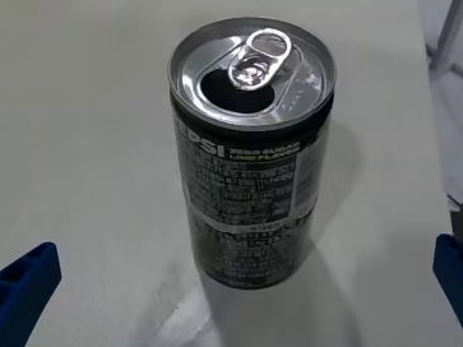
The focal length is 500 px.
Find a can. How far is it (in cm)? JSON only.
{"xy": [250, 119], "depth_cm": 14.4}
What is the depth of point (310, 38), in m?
0.167
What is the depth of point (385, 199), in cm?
24.8
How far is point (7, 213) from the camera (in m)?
0.239
